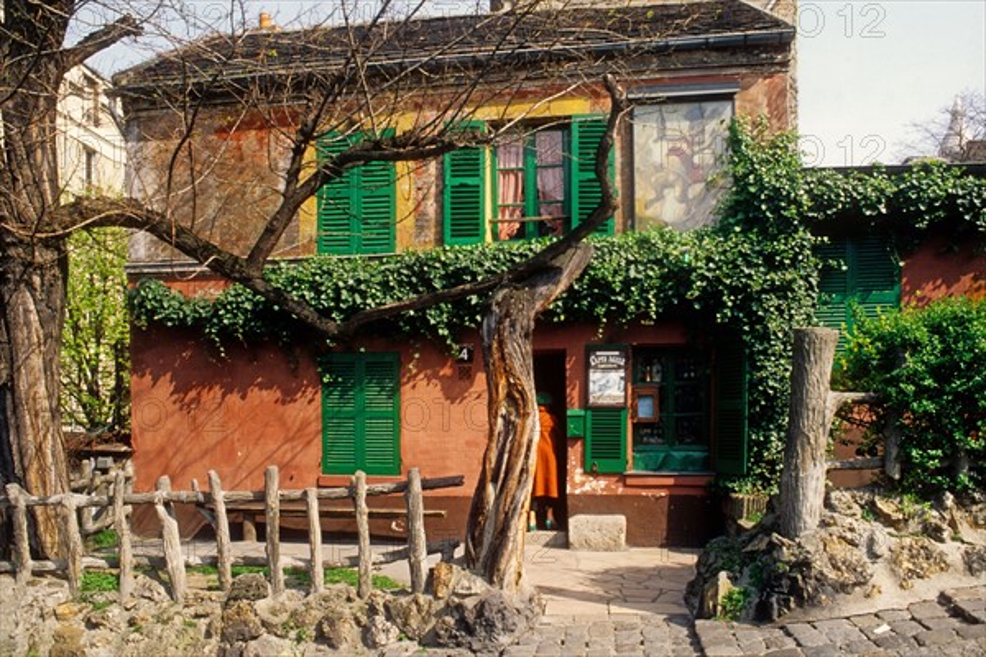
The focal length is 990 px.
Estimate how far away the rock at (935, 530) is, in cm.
886.7
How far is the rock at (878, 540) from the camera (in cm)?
864.1
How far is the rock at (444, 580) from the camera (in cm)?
883.6
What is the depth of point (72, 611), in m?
9.102
